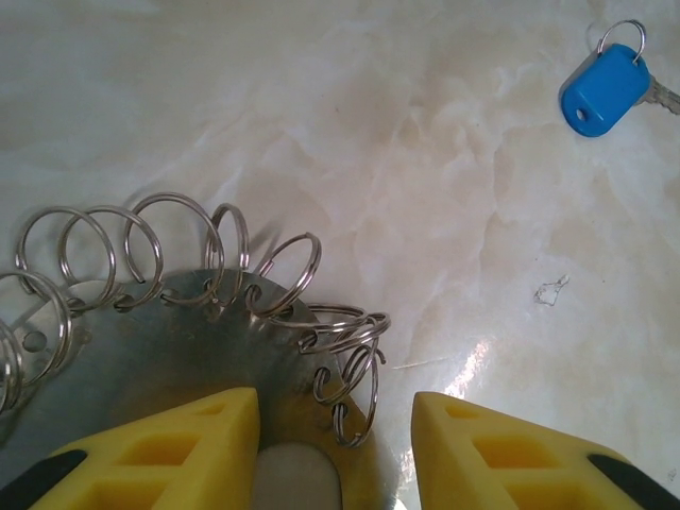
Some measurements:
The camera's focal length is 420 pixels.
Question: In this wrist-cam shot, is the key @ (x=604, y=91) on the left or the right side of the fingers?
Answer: right

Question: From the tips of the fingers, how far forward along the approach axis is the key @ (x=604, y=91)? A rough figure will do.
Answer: 97 mm

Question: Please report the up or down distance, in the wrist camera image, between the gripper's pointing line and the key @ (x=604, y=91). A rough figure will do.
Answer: 60 mm up

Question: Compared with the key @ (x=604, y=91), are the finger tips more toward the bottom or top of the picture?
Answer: bottom

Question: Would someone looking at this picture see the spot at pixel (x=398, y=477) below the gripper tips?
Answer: yes

